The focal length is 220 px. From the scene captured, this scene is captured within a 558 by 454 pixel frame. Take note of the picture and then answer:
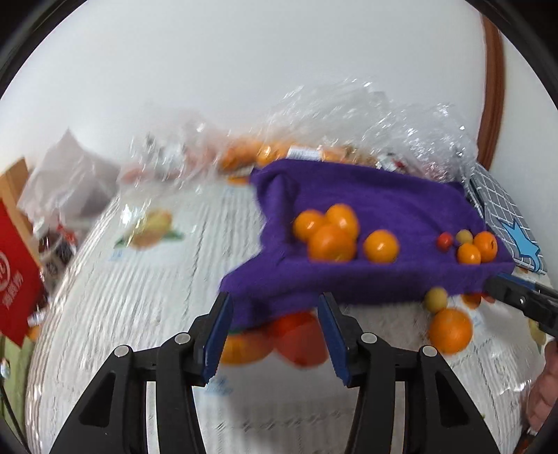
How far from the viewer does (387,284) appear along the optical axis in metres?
0.149

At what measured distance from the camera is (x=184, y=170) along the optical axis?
10.03 inches

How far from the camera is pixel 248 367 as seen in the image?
12.2 centimetres

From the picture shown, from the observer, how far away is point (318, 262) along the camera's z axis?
0.146m

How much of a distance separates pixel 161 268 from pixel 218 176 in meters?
0.191

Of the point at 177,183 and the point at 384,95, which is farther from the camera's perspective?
the point at 384,95

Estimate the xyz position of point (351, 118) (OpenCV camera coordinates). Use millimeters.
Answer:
(149, -245, 353)

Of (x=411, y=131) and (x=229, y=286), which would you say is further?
(x=411, y=131)

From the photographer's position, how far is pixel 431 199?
0.294m

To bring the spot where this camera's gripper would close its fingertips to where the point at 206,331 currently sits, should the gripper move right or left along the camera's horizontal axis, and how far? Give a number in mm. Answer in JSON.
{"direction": "left", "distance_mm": 28}

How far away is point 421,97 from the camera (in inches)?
13.89

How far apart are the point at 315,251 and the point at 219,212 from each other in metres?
0.135

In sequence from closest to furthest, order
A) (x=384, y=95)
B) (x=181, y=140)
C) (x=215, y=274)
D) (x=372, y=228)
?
1. (x=215, y=274)
2. (x=372, y=228)
3. (x=181, y=140)
4. (x=384, y=95)

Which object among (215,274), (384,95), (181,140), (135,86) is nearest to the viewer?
(215,274)

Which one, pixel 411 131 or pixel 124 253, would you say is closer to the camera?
pixel 124 253

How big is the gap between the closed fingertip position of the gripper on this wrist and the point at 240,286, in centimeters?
2.7

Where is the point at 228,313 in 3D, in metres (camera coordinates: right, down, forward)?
(-0.024, 0.035, 0.101)

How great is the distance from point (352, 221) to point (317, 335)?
113mm

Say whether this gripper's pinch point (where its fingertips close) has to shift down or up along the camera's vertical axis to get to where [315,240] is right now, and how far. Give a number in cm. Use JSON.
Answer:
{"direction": "up", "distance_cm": 3.7}

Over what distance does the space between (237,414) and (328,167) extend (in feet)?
1.008

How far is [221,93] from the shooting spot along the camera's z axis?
0.342 meters

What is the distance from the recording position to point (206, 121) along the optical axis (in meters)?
0.375

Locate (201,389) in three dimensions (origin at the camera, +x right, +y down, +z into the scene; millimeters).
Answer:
(-47, 93, 107)

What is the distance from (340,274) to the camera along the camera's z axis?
144 mm

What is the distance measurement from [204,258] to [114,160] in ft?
1.452

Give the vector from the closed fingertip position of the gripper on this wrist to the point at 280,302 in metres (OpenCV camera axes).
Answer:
(0.004, 0.008, 0.017)

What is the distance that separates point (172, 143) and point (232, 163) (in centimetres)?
10.6
